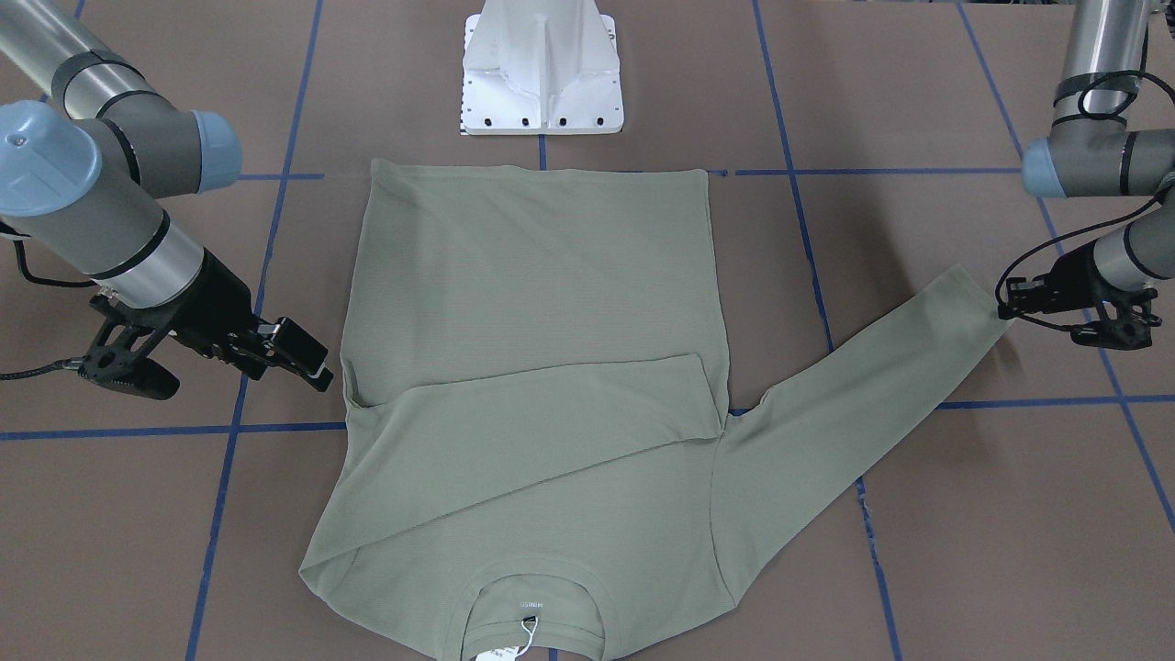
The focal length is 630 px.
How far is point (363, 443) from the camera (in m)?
0.79
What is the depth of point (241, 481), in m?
0.78
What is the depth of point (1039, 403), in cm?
87.5
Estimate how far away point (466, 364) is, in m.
0.86
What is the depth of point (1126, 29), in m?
0.75
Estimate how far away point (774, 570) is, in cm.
76.7
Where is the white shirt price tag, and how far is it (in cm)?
(502, 653), 71.4 cm
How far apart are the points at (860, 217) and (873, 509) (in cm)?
45.2
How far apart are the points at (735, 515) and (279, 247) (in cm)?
73.7
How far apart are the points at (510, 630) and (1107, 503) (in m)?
0.77
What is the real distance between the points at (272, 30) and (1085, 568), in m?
1.46
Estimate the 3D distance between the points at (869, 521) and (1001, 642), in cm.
19.3
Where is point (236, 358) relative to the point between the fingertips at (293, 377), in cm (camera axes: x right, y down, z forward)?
-5.1, -2.1, -1.6
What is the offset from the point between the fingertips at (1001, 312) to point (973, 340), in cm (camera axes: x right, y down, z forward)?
-5.1, 4.0, -1.6
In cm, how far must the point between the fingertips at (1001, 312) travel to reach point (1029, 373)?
9.4
